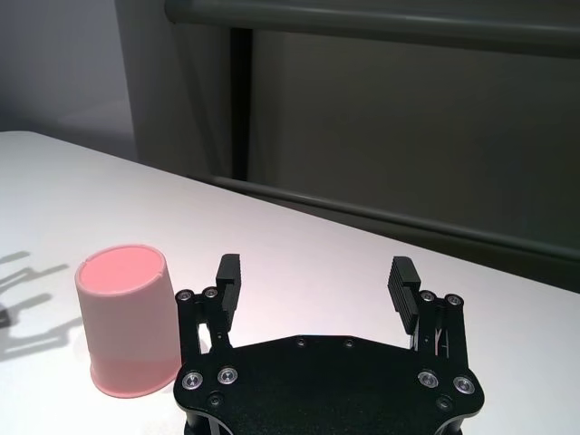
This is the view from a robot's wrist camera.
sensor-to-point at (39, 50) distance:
63.4 centimeters
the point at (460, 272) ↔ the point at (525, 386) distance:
13.6 centimeters
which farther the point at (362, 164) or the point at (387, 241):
the point at (362, 164)
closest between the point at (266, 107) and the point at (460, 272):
the point at (460, 272)
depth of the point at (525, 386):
26.5 centimeters
